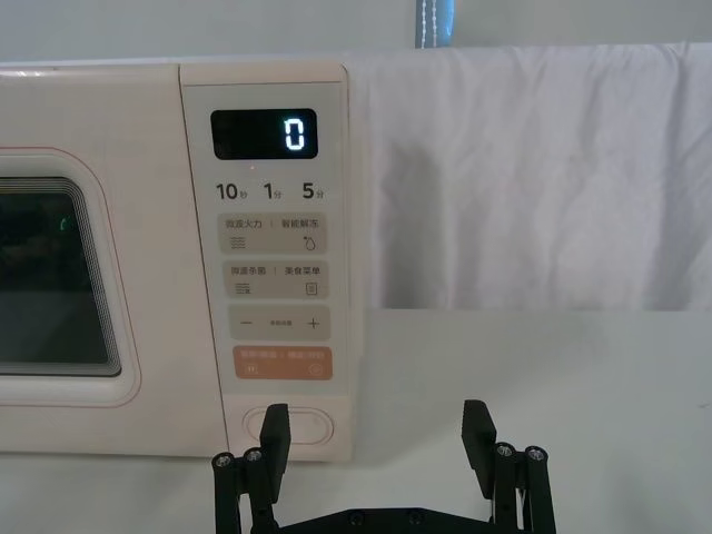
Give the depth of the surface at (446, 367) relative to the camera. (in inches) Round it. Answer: 16 in
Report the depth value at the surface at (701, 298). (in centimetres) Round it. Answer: 60 cm
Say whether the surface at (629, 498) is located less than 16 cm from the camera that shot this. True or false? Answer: False
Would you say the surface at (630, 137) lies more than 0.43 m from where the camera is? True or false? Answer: True
